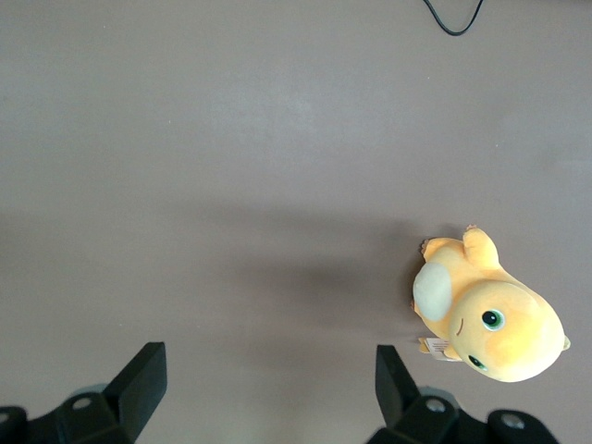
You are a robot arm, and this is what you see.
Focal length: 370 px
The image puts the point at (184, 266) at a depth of 59 centimeters.
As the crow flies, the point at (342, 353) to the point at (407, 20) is 53 centimeters.
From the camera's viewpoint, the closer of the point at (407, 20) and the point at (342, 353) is the point at (407, 20).
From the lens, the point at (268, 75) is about 53 centimeters away.
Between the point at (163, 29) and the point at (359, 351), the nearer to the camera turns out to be the point at (163, 29).
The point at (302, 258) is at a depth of 59 centimeters.
